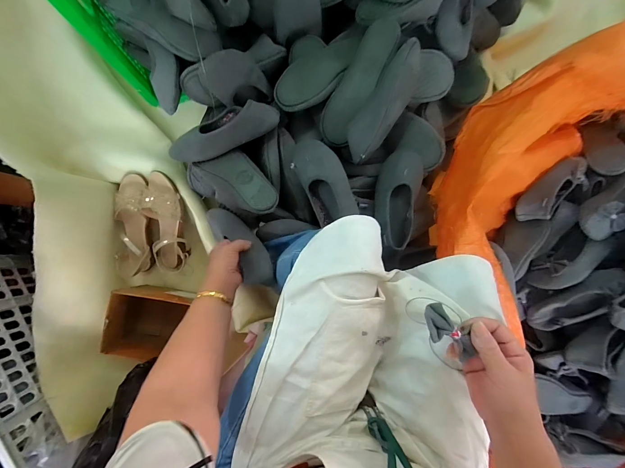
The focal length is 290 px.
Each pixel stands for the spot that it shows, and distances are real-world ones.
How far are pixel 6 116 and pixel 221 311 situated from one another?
792mm

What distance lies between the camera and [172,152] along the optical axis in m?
0.606

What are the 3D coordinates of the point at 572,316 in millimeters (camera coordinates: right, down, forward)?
(620, 197, 687)

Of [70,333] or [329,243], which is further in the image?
[70,333]

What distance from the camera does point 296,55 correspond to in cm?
61.9

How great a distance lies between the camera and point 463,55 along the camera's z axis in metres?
0.694

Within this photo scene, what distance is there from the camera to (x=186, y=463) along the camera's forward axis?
243 millimetres

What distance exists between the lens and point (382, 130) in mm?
591

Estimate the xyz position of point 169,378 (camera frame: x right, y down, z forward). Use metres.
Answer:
(-0.167, 0.168, 0.334)

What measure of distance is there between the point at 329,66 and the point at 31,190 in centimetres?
62.9

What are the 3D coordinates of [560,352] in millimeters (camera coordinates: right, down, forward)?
(631, 300, 731)

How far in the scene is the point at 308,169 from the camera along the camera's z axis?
595 mm

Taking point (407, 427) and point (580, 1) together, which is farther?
point (580, 1)

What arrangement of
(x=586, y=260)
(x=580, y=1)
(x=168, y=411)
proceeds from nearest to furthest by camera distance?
1. (x=168, y=411)
2. (x=586, y=260)
3. (x=580, y=1)

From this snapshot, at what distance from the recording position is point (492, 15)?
0.783 meters

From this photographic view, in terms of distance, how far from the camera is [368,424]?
0.394 meters

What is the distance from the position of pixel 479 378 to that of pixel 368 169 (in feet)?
1.554

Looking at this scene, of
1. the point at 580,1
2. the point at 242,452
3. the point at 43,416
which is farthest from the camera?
the point at 580,1

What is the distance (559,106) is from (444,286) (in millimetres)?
491

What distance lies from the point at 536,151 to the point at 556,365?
1.836 feet

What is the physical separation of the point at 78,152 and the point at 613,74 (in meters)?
1.223

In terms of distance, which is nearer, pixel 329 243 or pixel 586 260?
pixel 329 243

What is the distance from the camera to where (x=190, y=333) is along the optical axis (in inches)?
15.22
